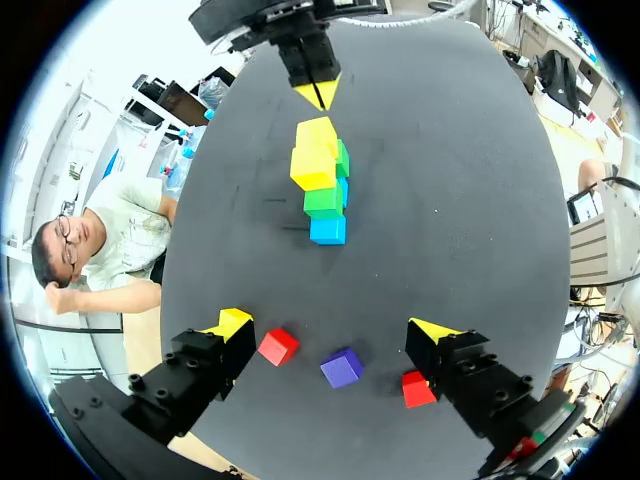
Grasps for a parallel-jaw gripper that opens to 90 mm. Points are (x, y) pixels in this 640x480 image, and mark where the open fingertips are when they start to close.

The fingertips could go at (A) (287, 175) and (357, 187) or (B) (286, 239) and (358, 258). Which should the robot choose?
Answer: A

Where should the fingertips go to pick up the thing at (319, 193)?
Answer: [[285, 178], [361, 174]]

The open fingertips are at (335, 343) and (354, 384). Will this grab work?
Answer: Yes

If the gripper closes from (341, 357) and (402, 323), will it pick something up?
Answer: No

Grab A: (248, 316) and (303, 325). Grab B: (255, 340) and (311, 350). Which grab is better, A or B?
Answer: B

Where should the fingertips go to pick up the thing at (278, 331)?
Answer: [[266, 332], [300, 359]]

